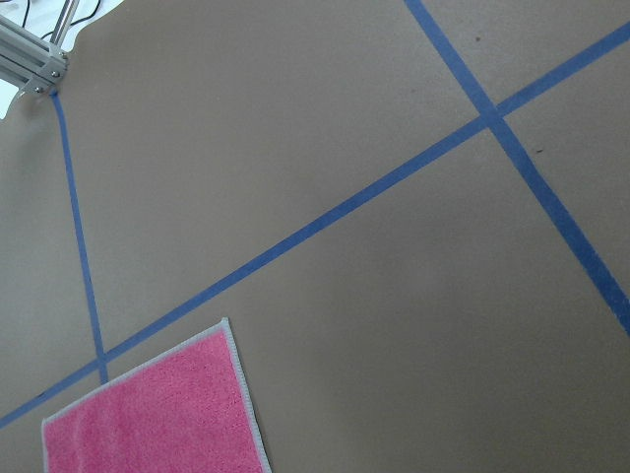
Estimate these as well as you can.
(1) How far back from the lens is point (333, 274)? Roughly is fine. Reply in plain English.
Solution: The depth is 33 cm.
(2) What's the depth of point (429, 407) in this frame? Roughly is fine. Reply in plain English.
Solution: I'd estimate 28 cm.
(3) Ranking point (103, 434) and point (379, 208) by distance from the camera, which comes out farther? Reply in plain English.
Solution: Point (103, 434), by depth.
